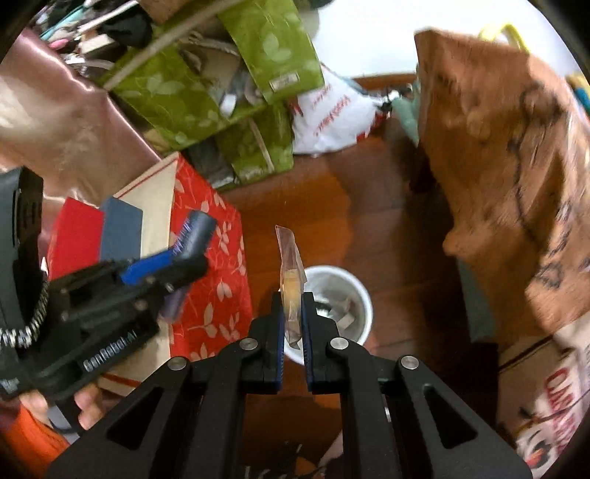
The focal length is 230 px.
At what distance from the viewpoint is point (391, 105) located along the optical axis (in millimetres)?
608

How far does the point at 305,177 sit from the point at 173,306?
648 mm

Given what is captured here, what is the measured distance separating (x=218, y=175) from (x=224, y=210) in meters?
0.23

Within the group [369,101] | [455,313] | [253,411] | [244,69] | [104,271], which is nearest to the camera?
[104,271]

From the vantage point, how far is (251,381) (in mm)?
63

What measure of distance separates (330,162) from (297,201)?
0.18 m

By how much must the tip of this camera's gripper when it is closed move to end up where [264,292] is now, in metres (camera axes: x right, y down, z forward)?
(-0.066, 0.099, 0.494)

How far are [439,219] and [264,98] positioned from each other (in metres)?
0.55

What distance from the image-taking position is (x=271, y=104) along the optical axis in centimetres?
41.6

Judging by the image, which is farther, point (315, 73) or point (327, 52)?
point (327, 52)

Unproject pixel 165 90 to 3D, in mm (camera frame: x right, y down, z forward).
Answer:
(-242, -303, 326)

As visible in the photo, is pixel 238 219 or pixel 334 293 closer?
pixel 334 293

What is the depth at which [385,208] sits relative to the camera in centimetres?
60.5

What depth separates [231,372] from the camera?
62 millimetres

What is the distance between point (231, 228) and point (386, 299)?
453 millimetres

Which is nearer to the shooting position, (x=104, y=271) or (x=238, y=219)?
(x=104, y=271)

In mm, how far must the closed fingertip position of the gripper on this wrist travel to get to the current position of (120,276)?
123

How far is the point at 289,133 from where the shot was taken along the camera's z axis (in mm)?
689

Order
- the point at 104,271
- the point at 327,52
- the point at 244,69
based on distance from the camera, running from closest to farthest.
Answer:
the point at 104,271, the point at 244,69, the point at 327,52

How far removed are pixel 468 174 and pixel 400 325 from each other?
39.3cm

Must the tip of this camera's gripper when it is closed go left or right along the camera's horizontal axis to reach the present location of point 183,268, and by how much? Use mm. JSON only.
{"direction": "left", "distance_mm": 70}

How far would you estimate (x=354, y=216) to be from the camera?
0.62 m

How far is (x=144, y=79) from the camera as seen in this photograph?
11.17 inches

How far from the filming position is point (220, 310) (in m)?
0.45

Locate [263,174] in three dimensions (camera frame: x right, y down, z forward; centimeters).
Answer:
(-8.2, -23.2, 73.3)

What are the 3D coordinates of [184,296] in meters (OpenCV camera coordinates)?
(-0.075, 0.038, 0.152)

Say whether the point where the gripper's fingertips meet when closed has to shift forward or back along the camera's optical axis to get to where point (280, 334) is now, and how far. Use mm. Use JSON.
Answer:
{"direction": "back", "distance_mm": 45}
